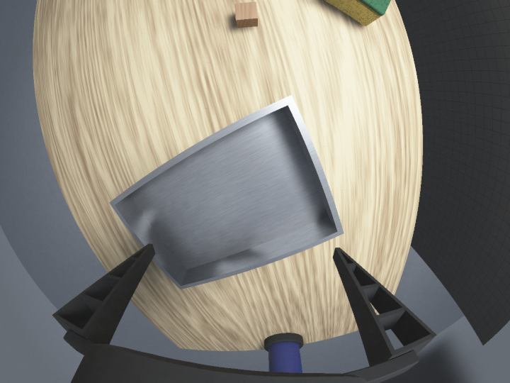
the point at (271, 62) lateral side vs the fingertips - right
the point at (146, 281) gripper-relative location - 18.7 cm left, 18.4 cm down and 12.5 cm forward
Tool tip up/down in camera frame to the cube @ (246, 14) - up
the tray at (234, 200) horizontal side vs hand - left
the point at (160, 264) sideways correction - 11.5 cm left
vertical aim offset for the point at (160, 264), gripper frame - 9.8 cm down
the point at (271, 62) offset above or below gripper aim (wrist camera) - 12.8 cm up
